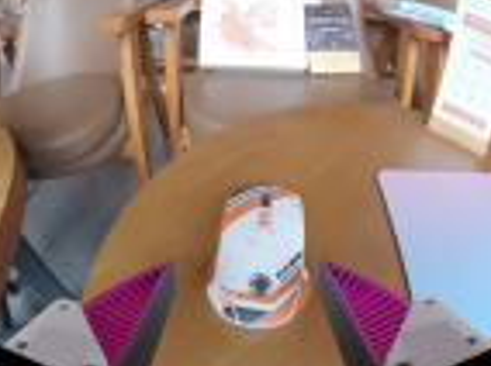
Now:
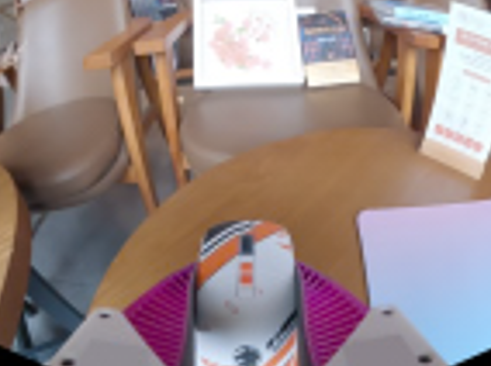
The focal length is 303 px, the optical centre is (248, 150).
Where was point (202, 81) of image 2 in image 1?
[206, 59]
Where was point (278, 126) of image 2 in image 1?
[283, 104]
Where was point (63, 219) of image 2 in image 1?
[51, 197]
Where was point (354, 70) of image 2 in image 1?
[355, 61]
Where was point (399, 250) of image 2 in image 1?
[419, 207]
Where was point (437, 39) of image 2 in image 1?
[439, 33]
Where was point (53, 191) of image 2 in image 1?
[49, 157]
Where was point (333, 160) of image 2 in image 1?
[348, 127]
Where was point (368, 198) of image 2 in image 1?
[384, 162]
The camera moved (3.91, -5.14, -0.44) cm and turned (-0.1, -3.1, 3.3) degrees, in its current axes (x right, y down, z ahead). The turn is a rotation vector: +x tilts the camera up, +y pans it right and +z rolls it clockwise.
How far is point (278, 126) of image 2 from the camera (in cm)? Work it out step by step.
In image 1: (283, 104)
Lens distortion: small
Corrected for the turn = (283, 104) rotated by (0.1, 3.1, -3.3) degrees = (297, 101)
Disparity in y = 101 - 126 = -25 px
Pixels from centre = 101 - 150 = -49 px
Depth = (focal length * move down - pixels from centre * move ahead) / disparity = (303 * (-5.14) - (-49) * (-0.44)) / (-25) = (-1557.42 - 21.56) / (-25) = -1578.98 / (-25) = 63.2 cm
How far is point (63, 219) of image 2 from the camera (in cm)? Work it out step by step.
In image 1: (51, 197)
Lens distortion: too large to triangulate
Depth by eye ≈ 99.6 cm
